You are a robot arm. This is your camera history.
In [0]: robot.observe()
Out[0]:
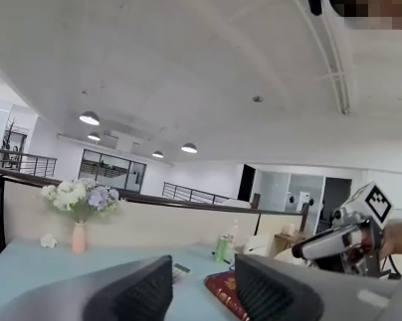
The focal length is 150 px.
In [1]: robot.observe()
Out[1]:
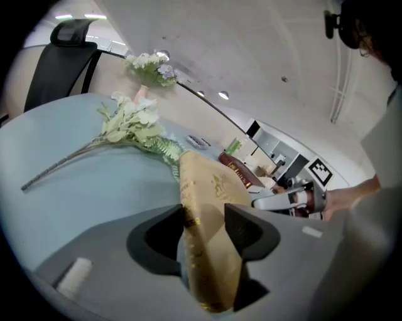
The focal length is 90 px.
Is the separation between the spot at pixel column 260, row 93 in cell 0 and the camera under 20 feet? yes
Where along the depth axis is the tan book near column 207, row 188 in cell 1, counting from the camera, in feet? approximately 0.4 feet
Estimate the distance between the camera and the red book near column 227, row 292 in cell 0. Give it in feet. approximately 1.2 feet
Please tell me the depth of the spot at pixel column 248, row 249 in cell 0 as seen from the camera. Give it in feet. approximately 3.3 feet
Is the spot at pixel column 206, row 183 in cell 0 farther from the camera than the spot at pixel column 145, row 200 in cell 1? yes
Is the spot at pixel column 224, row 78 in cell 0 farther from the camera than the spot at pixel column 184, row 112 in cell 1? yes
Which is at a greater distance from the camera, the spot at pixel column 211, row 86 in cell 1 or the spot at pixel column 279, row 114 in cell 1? the spot at pixel column 211, row 86 in cell 1
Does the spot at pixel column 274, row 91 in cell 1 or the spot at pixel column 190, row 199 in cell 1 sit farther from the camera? the spot at pixel column 274, row 91 in cell 1
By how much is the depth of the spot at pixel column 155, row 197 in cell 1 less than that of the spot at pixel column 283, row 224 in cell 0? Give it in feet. 5.5 feet
